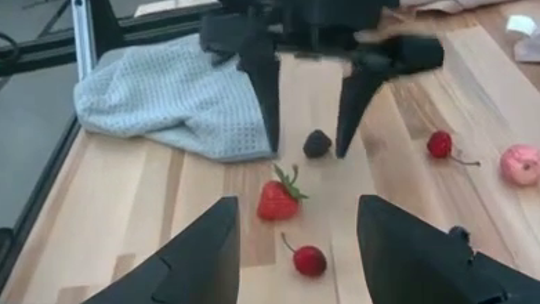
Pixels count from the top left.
Do you disagree or agree: the gripper isn't to the left of the dark berry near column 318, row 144 in the wrist camera image.

disagree

As the wrist camera sees it, which direction, right or left, brings the gripper toward contact with the dark berry?

right

